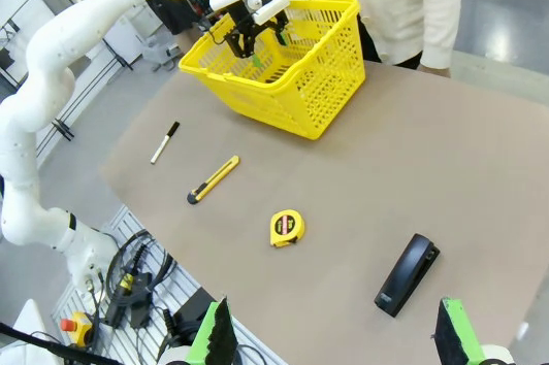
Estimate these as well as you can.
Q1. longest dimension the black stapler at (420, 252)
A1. 11.3 cm

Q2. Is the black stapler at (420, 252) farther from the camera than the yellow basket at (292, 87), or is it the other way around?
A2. the yellow basket

